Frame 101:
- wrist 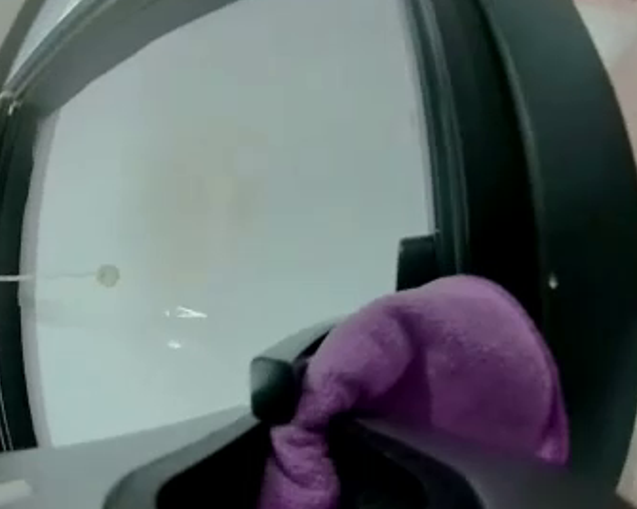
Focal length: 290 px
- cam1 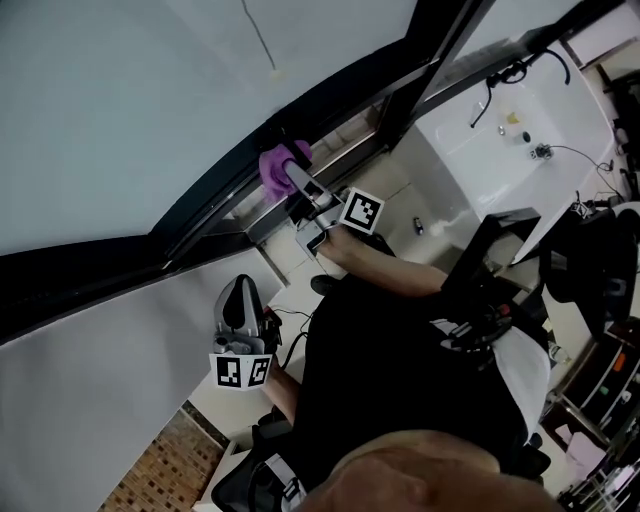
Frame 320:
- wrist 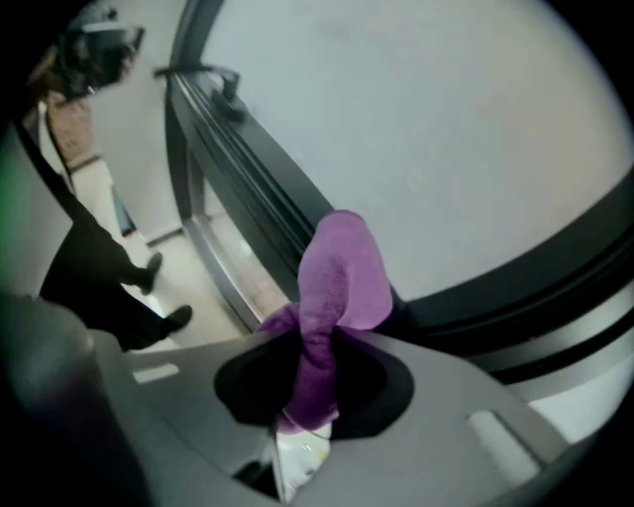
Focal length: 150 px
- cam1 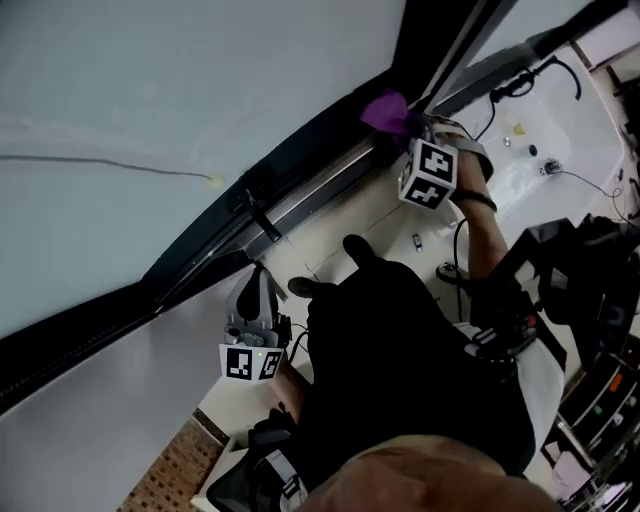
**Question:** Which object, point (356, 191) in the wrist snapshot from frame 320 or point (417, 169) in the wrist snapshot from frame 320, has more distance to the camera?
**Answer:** That would be point (356, 191) in the wrist snapshot from frame 320.

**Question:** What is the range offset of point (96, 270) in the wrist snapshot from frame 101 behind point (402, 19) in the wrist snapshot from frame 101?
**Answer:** The gap is 9 cm.

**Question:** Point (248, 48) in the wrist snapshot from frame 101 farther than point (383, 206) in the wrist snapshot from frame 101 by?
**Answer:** About 5 cm further away.

